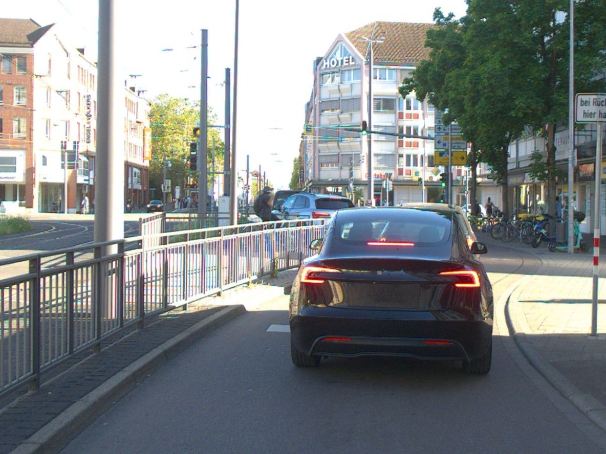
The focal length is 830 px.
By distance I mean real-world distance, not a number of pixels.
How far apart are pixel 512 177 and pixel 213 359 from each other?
39890 mm

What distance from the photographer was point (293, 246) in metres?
15.3

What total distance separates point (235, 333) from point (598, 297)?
6.59 meters

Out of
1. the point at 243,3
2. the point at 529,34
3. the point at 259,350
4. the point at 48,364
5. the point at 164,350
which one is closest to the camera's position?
the point at 48,364

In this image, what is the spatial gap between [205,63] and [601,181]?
20.8 meters

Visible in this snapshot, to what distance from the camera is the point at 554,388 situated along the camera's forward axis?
6869 mm

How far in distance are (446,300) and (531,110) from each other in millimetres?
21827

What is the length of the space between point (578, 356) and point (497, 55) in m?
21.4

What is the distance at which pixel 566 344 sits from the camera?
8781 millimetres

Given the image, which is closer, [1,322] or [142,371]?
[1,322]

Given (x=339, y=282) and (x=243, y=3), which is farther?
(x=243, y=3)

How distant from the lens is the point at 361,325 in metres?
6.88

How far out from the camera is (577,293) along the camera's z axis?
45.2 ft

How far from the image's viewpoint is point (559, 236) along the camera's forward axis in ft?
85.8

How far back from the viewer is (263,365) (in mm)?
7795

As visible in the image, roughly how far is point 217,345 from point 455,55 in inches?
1124

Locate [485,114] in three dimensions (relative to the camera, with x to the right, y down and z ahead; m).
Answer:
(6.75, -3.97, 30.22)

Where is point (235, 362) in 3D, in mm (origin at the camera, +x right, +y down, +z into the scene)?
(-635, 1209, 7845)

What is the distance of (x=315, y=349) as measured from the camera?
23.6ft

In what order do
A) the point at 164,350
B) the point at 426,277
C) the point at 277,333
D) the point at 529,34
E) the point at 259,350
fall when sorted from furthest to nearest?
the point at 529,34
the point at 277,333
the point at 259,350
the point at 164,350
the point at 426,277

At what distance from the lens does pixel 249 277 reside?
1300 centimetres

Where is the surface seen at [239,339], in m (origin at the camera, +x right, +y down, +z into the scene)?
(-0.70, 1.18, 9.18)

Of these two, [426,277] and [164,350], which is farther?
[164,350]
